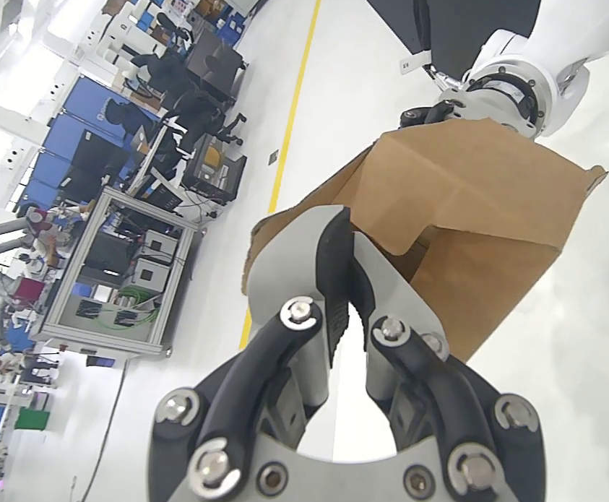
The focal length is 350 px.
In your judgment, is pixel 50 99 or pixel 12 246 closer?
pixel 12 246

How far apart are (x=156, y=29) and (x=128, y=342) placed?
3885 millimetres

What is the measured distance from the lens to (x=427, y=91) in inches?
65.19

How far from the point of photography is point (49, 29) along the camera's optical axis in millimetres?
6488

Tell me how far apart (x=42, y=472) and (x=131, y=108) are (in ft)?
17.095

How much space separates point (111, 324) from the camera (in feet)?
9.287

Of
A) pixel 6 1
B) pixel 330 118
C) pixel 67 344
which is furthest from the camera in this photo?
pixel 6 1

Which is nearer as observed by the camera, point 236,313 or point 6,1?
point 236,313

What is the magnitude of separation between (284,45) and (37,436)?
7542 millimetres

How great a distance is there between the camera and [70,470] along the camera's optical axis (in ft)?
13.352

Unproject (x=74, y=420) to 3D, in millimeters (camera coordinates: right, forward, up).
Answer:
(-2982, 4696, -2185)

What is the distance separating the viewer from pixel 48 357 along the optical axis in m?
6.787

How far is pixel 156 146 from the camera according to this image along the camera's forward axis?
9.574ft

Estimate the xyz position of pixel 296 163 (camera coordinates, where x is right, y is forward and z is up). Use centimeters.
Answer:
(-5.4, 243.3, 61.5)

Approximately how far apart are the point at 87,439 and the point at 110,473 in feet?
3.579

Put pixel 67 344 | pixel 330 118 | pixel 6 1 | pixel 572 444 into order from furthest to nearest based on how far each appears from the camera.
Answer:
pixel 6 1 > pixel 67 344 > pixel 330 118 > pixel 572 444

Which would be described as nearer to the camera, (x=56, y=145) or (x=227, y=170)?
(x=227, y=170)

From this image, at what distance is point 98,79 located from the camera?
6.988 meters

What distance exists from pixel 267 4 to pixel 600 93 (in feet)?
19.295

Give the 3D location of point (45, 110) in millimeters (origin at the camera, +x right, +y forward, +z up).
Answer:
(-4913, 6715, 2660)

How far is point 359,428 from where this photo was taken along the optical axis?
1.797 ft

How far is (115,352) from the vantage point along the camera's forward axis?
2.897 meters

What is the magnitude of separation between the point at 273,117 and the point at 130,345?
2.230 meters
